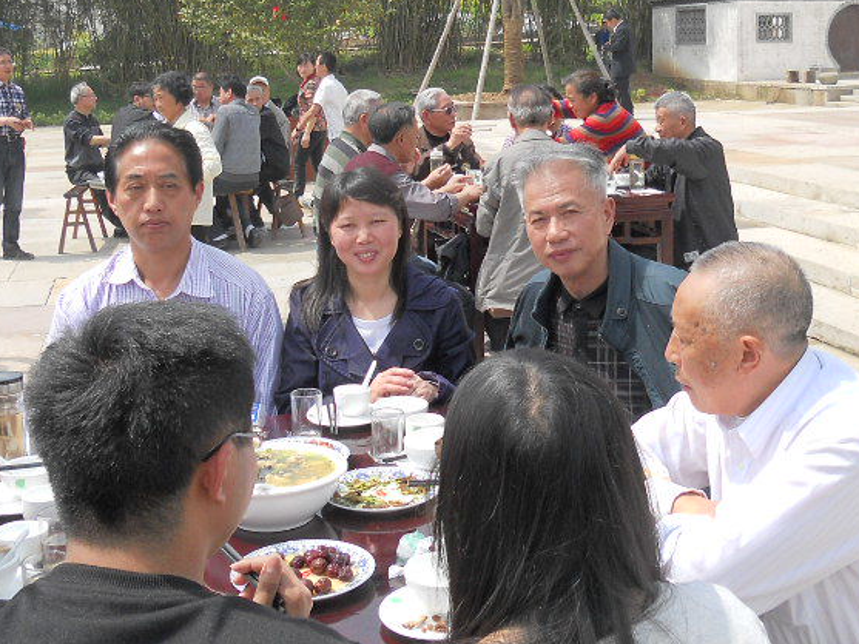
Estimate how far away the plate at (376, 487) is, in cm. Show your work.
Opposite edges: (336, 489), (436, 489)
Real size ~ 17.3 cm
Apparent size = 436 - 336 = 100 px
Focal length ~ 1230 px
Depth = focal length * real size / apparent size = 1230 * 17.3 / 100 = 212.8 cm
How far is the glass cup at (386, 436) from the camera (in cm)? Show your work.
Opposite edges: (389, 405), (383, 462)
Real size ~ 11.2 cm
Apparent size = sqrt((389 - 383)**2 + (462 - 405)**2) = 57 px
Depth = focal length * real size / apparent size = 1230 * 11.2 / 57 = 241.7 cm
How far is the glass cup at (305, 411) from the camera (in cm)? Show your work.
Opposite edges: (305, 388), (305, 434)
Real size ~ 9.5 cm
Apparent size = 434 - 388 = 46 px
Depth = focal length * real size / apparent size = 1230 * 9.5 / 46 = 254.0 cm
